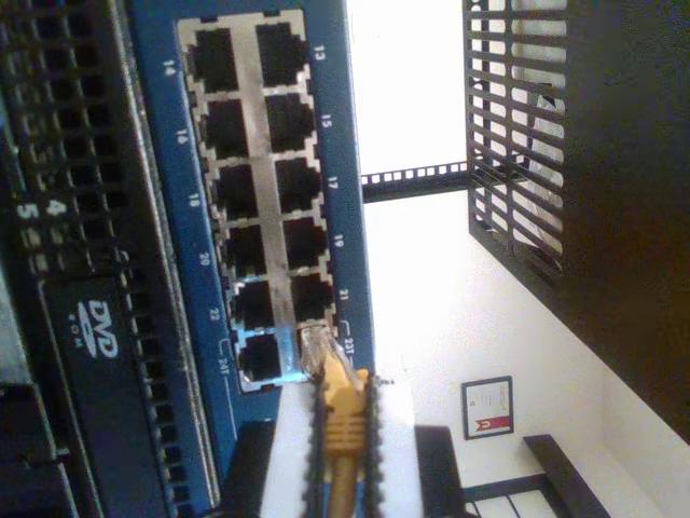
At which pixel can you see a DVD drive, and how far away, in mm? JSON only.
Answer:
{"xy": [92, 324], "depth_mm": 141}

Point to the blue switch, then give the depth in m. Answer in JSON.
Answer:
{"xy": [356, 216], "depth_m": 0.154}

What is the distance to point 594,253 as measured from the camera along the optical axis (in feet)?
1.22

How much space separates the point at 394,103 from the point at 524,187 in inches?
25.84

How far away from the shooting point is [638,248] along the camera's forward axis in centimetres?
32.5

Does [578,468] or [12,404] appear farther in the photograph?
[578,468]

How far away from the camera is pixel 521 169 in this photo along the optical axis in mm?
465

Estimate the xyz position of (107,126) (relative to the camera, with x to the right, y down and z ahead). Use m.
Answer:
(-0.048, -0.025, 0.129)

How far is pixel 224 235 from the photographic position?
0.15 metres

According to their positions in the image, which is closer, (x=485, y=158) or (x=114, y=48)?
(x=114, y=48)

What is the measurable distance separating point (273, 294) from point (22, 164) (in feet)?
0.20

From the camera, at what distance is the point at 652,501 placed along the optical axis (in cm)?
359.7

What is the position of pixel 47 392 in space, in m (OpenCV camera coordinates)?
(-0.066, 0.030, 0.144)

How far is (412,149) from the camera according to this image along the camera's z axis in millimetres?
1078

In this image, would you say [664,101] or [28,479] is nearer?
[28,479]

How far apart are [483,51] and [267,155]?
411 mm

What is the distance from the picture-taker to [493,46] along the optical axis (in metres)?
0.49

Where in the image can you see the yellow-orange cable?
(343, 426)

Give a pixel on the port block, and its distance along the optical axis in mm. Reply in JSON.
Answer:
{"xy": [253, 183], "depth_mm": 148}

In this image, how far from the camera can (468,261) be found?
3.63 meters

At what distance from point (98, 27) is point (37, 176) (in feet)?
0.10
